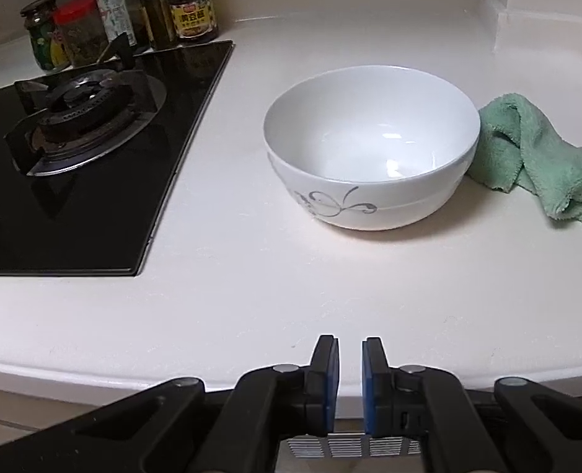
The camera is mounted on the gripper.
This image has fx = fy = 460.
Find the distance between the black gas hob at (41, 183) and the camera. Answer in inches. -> About 17.4in
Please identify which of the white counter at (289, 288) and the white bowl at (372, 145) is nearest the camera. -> The white counter
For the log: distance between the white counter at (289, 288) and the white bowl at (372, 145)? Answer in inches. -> About 6.0in
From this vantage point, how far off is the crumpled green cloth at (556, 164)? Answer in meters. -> About 0.288m
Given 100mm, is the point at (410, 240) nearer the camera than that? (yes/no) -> No
